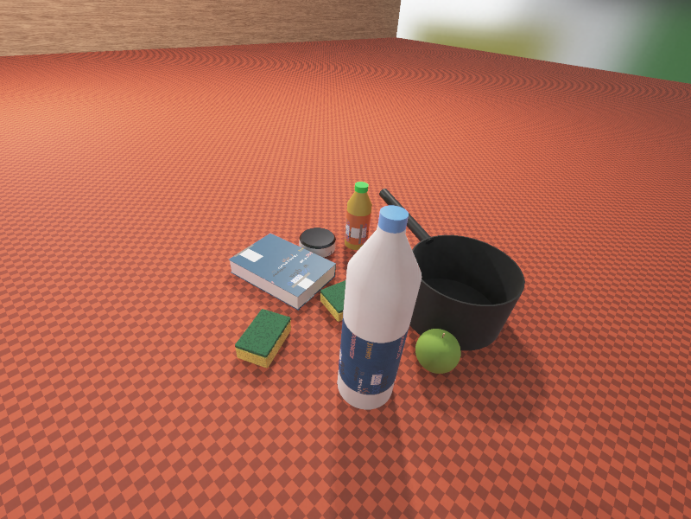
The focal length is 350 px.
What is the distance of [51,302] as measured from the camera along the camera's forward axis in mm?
641

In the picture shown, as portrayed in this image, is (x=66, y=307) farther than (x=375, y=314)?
Yes

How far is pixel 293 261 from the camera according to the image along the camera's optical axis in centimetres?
72.4

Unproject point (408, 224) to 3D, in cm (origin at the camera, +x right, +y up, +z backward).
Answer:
(13.0, 7.3, -71.7)

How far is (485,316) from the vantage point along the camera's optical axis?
0.556 m

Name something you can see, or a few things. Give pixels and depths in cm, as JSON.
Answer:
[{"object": "book", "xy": [283, 270], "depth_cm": 70.0}, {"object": "sponge", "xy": [263, 338], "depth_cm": 56.5}, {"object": "bottle", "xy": [358, 217], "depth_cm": 77.7}, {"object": "can", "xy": [318, 241], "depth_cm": 78.8}]

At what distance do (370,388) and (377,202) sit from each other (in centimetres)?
64.9

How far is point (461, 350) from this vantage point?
2.011 feet

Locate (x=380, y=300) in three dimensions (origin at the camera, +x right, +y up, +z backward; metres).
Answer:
(0.038, -0.045, -0.377)

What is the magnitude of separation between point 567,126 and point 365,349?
1.968 metres

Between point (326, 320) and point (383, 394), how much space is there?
0.192 meters

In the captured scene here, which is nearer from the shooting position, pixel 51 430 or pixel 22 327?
pixel 51 430

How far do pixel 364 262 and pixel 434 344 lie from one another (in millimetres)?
239

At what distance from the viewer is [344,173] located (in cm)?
117.6

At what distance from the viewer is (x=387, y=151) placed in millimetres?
1362

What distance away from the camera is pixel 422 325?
619 millimetres

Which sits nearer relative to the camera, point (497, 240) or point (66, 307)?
point (66, 307)

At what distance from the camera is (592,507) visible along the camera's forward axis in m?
0.433
